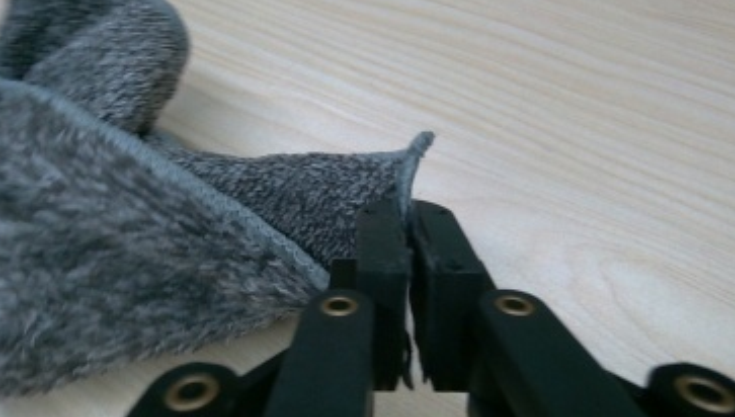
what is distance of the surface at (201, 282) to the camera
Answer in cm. 12.3
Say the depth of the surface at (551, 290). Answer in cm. 16.1
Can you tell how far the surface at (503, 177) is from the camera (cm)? 18.5
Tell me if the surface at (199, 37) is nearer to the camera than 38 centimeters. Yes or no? yes
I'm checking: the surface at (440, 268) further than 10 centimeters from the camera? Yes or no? no
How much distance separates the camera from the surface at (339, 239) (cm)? 12.6
